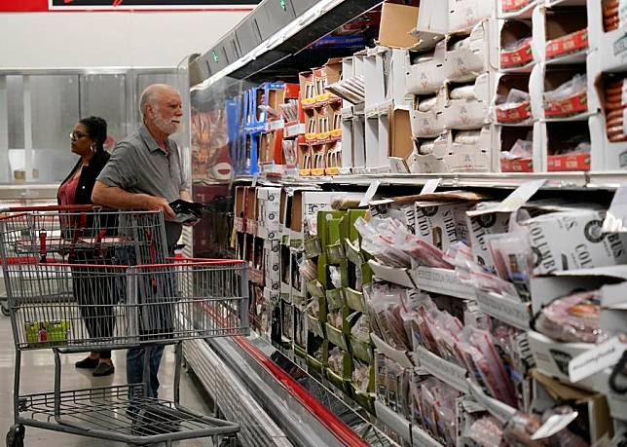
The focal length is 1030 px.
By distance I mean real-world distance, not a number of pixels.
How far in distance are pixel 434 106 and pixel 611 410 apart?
5.43 ft

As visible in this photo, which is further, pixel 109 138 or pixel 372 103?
pixel 109 138

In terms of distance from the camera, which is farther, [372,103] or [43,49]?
[43,49]

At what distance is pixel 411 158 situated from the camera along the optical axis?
131 inches

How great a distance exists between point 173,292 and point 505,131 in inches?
76.5

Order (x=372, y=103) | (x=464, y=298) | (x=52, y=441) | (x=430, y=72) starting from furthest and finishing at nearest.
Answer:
(x=52, y=441), (x=372, y=103), (x=430, y=72), (x=464, y=298)

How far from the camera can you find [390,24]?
11.5 feet

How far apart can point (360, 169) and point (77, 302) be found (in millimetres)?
1256

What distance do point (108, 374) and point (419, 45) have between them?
15.3 feet

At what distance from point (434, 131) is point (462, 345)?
3.51 feet

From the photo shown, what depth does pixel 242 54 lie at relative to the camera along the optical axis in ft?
19.2

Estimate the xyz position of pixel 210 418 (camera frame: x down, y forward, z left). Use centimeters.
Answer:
(80, 421, 42)

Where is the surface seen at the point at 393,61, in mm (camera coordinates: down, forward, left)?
(-551, 3504, -274)

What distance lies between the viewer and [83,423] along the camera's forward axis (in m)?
4.46

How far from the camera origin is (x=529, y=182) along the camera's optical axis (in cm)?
224

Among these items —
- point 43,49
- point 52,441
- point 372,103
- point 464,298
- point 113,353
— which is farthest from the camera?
point 43,49

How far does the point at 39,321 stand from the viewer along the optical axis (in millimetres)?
4070

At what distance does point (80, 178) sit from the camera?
7109 millimetres

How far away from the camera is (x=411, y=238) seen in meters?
2.71

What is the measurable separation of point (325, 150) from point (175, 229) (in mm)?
1002

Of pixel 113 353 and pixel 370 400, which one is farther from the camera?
pixel 113 353

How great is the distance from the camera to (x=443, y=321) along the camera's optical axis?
259 centimetres

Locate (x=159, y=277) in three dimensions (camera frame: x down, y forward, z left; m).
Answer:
(0.23, 4.35, 0.65)
